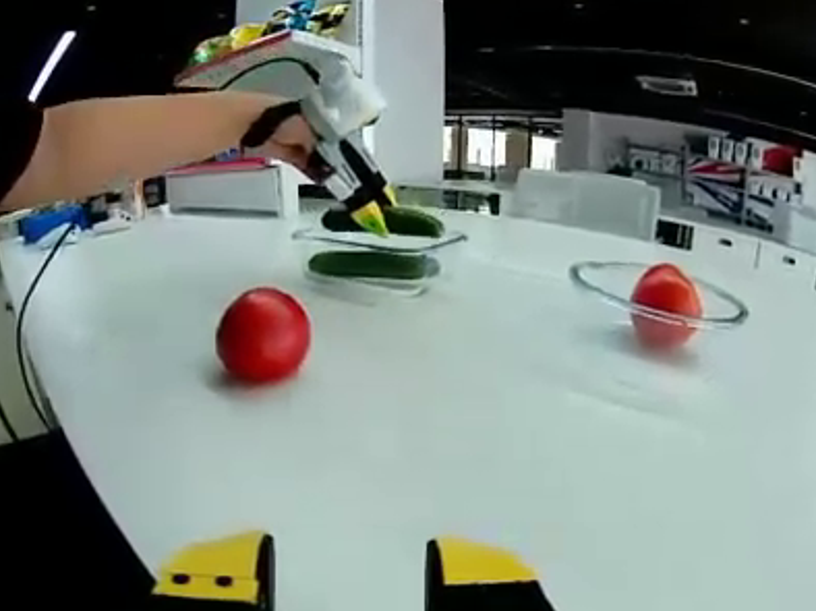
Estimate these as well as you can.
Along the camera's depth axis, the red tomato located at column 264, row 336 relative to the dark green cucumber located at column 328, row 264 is closer.
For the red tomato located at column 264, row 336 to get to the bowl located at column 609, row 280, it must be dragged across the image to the right.
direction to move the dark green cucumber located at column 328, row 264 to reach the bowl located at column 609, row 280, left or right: right
